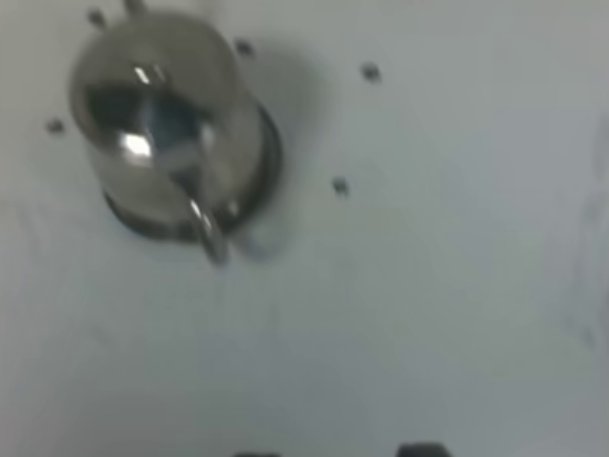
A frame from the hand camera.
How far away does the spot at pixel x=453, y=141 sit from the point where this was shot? 47.7cm
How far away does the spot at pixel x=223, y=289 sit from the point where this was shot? 45.9cm
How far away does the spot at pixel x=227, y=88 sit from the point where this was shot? 39.7cm
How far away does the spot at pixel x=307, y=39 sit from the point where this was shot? 50.6cm
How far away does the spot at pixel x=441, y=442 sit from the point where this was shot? 42.4cm
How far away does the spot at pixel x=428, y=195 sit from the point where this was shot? 46.7cm
